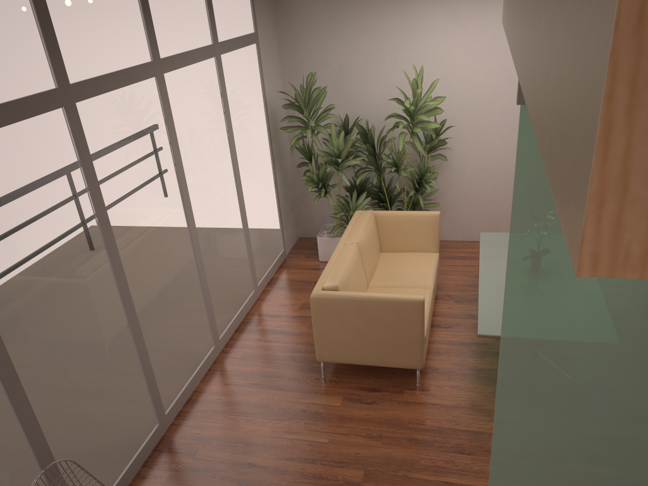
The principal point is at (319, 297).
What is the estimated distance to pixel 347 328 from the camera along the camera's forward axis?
14.2 ft

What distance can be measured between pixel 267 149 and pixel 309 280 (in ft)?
4.85

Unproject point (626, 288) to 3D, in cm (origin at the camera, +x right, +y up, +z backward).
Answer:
(84, 2, -153)

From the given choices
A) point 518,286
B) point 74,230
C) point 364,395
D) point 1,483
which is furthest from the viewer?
point 364,395

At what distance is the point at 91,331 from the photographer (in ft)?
11.0

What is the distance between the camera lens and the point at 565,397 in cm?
175

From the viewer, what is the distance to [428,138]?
5.87 m

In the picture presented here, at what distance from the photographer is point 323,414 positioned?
4251 mm

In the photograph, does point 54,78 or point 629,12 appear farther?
point 54,78

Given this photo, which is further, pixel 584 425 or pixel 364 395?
pixel 364 395

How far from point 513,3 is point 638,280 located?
35.7 inches

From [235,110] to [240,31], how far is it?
2.41ft

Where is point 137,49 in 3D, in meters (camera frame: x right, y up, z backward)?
(-1.19, 1.62, -3.65)

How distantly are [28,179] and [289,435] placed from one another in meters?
2.40

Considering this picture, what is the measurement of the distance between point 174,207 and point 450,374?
8.34 ft

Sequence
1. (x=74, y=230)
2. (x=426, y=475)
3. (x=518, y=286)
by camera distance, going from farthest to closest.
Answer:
1. (x=426, y=475)
2. (x=74, y=230)
3. (x=518, y=286)

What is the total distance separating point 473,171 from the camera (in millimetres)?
6322

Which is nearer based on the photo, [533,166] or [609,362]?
[533,166]

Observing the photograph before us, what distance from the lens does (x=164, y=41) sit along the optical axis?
397 centimetres

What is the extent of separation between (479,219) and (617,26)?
6.46m

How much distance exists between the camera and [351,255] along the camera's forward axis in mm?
4710

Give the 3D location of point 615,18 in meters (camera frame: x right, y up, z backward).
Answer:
(0.20, 0.19, -0.38)

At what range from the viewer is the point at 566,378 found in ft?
5.62
